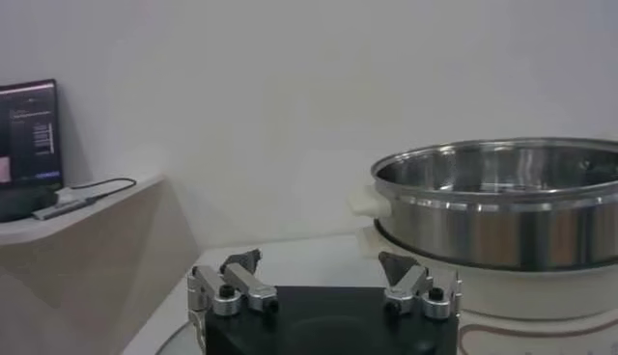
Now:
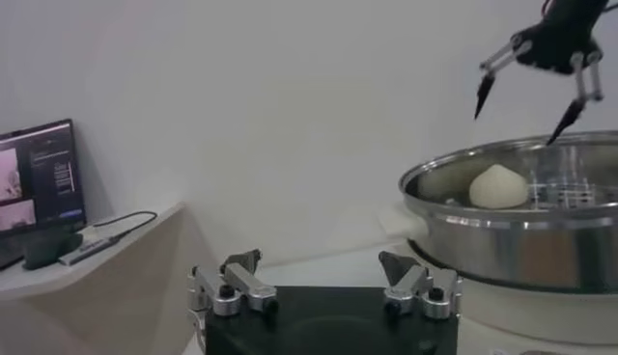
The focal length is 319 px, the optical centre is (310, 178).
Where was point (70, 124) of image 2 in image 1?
[53, 85]
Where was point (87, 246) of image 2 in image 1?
[62, 204]
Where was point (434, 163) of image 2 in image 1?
[406, 155]
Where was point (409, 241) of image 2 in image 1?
[375, 222]
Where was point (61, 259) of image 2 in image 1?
[34, 214]
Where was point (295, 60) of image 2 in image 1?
[288, 44]
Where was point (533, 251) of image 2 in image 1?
[483, 231]
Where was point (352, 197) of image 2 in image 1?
[331, 184]
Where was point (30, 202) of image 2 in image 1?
[5, 160]
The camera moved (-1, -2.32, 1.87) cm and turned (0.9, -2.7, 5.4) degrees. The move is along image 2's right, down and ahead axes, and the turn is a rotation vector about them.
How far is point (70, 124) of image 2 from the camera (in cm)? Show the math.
In image 1: (53, 85)
Lens distortion: small
Without the rotation = (53, 85) rotated by (-0.9, 2.7, -5.4) degrees = (71, 117)
Parallax in y = 117 - 124 = -7 px, too small to triangulate
Depth by eye: about 74.1 cm
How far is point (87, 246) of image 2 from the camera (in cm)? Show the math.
In image 1: (62, 204)
Lens distortion: small
Without the rotation = (62, 204) rotated by (-0.9, 2.7, -5.4) degrees = (88, 230)
Parallax in y = 230 - 246 = -16 px
Pixels from centre = 230 - 178 = 52 px
Depth = (focal length * move down - pixels from centre * move ahead) / parallax = (319 * (-2.32) - 52 * 1.87) / (-16) = (-740.08 - 97.24) / (-16) = -837.32 / (-16) = 52.3 cm
